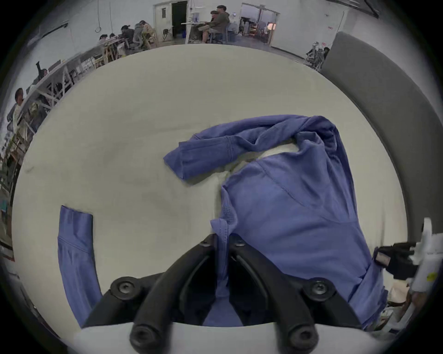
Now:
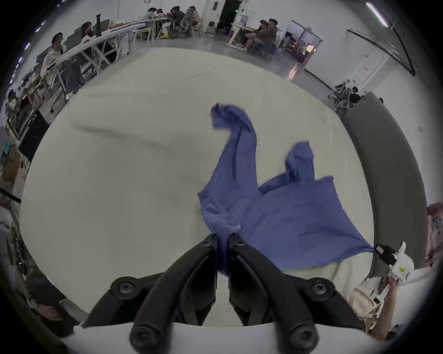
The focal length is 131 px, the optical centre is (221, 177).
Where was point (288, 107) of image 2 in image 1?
[237, 63]
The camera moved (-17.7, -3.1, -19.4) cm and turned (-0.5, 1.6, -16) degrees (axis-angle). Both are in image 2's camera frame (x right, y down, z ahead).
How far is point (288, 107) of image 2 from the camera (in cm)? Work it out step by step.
In image 1: (237, 63)
Lens distortion: too large to triangulate
Estimated depth ≈ 55.2 cm
